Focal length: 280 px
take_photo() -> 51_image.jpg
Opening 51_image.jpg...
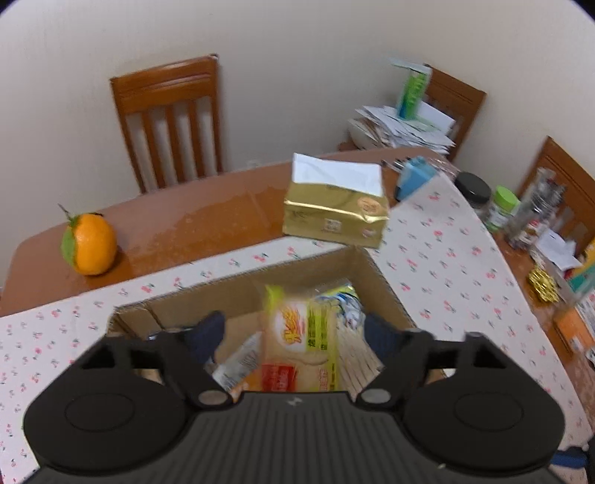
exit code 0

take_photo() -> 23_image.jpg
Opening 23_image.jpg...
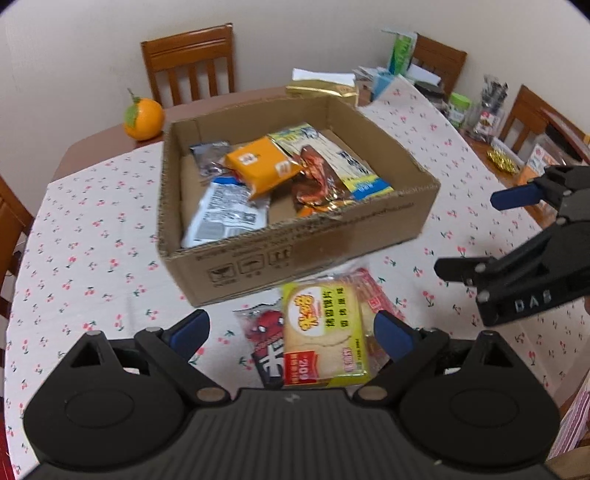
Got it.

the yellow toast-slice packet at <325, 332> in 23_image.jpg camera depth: 181 millimeters
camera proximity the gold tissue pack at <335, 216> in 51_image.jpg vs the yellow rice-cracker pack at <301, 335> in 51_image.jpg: The yellow rice-cracker pack
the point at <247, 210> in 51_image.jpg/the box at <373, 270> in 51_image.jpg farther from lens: The point at <247, 210> in 51_image.jpg
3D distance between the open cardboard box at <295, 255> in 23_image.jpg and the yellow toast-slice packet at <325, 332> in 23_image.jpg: 70 millimeters
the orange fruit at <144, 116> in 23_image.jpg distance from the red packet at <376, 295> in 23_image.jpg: 454 millimeters
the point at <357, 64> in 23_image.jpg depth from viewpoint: 1193 millimeters
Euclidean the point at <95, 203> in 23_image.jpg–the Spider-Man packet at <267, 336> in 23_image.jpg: 321 millimeters
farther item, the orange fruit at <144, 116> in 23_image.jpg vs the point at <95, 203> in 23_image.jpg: The orange fruit at <144, 116> in 23_image.jpg
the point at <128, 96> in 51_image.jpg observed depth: 695 millimeters
